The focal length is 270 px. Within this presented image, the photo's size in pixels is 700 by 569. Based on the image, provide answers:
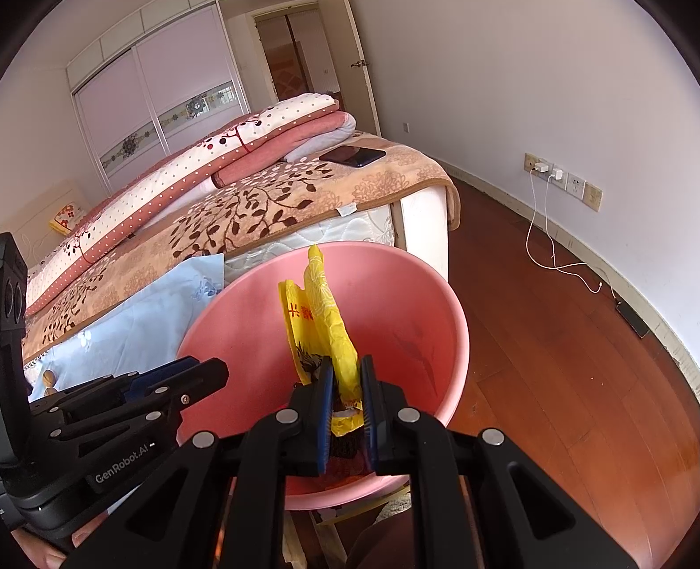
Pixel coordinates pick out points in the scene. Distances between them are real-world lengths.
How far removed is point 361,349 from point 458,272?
2.360 ft

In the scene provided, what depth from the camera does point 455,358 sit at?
0.14 meters

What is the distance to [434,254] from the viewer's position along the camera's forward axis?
56.0cm

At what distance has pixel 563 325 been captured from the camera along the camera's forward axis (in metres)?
0.65

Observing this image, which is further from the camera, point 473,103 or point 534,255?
point 473,103

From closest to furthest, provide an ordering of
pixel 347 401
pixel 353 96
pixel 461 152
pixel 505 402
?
pixel 347 401
pixel 505 402
pixel 461 152
pixel 353 96

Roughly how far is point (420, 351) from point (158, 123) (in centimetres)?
288.3

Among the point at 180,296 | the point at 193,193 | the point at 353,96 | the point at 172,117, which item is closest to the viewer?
the point at 180,296

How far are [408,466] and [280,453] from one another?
3.6 cm

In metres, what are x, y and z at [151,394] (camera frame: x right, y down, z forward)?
(-0.089, 0.048, 0.091)

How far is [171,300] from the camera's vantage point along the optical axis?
310 mm

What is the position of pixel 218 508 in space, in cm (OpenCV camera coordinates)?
(-3.6, 6.0, 4.9)

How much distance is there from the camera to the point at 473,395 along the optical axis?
58.4 centimetres

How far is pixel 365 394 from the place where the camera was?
93mm

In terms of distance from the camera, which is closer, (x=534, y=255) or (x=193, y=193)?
(x=193, y=193)

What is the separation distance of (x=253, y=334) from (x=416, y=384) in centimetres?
18.6

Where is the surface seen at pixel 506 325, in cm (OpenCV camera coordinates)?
(46.5, 11.7, 71.0)

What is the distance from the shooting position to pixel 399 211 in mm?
491

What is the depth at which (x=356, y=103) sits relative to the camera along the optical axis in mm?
2465

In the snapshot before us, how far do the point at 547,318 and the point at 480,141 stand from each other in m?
1.03

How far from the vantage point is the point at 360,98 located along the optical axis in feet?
7.56

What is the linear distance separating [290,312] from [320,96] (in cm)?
61.7

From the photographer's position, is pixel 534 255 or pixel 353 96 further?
pixel 353 96
